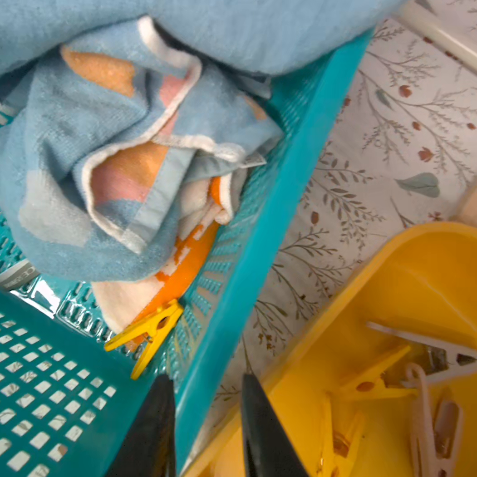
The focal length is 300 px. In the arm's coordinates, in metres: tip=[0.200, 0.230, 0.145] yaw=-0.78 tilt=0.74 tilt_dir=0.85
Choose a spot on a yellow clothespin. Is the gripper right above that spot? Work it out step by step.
Yellow clothespin: pixel (156, 326)
Where the gripper would land: (211, 373)
Offset right in the picture: about -0.042 m
Offset up in the picture: about 0.014 m
Picture right, in the arm's axes = (cos(yaw), sin(yaw)) = (cos(-0.78), sin(-0.78)) = (0.711, -0.703)
Picture up, in the arm's axes = (-sin(yaw), cos(yaw)) = (0.703, 0.711)
Move = offset right * picture right + offset up * picture up = -0.042 * (0.711, -0.703) + 0.014 * (0.703, 0.711) = (-0.020, 0.039) m
New position = tip + move = (0.200, 0.230) + (-0.020, 0.039) = (0.180, 0.269) m
Distance to move = sqrt((-0.020)^2 + 0.039^2) = 0.044 m
Lined up (within 0.02 m)? 0.044 >= 0.02, so no
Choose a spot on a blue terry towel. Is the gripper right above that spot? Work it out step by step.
Blue terry towel: pixel (35, 31)
Where the gripper would land: (211, 373)
Offset right in the picture: about -0.081 m
Offset up in the picture: about 0.137 m
Picture right, in the arm's axes = (cos(yaw), sin(yaw)) = (cos(-0.78), sin(-0.78)) = (0.711, -0.703)
Picture up, in the arm's axes = (-sin(yaw), cos(yaw)) = (0.703, 0.711)
Move = offset right * picture right + offset up * picture up = -0.081 * (0.711, -0.703) + 0.137 * (0.703, 0.711) = (0.039, 0.154) m
New position = tip + move = (0.200, 0.230) + (0.039, 0.154) = (0.239, 0.384) m
Distance to move = sqrt(0.039^2 + 0.154^2) = 0.159 m
Lined up (within 0.02 m)? 0.159 >= 0.02, so no
